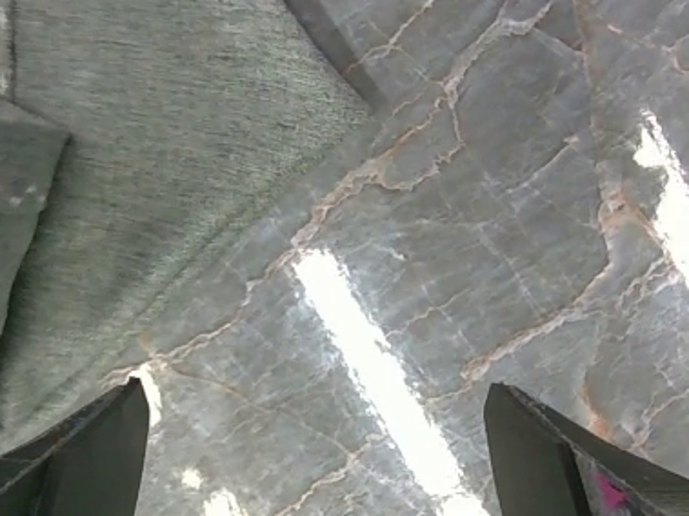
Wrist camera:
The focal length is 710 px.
Prompt: Give the 3D distance separating the spot at column 106, row 146 and the spot at column 246, row 77. Use centimeters.
Response: Roughly 5.9 cm.

Prompt: How far does the spot at column 669, row 157 sit from the spot at column 520, row 311 in centimeters?
Response: roughly 6.0 cm

Prompt: The spot at column 197, row 6 to the spot at column 157, row 160, how far in centimeters?
Response: My estimate is 5.3 cm.

Prompt: between the spot at column 669, row 157 and the spot at column 246, row 77 which is further from camera
Response: The spot at column 246, row 77, it's more distant.

Prompt: Check whether the distance from the camera to the spot at column 157, row 160 is below 60 cm. (Y/N)
Response: Y

Prompt: How far back from the lens is the spot at column 197, row 6 in centimeters?
Response: 23.3 cm, roughly.

Prompt: Where along the depth axis is the spot at column 535, row 209, counting from the camera in centimeters?
Response: Close to 21.4 cm.

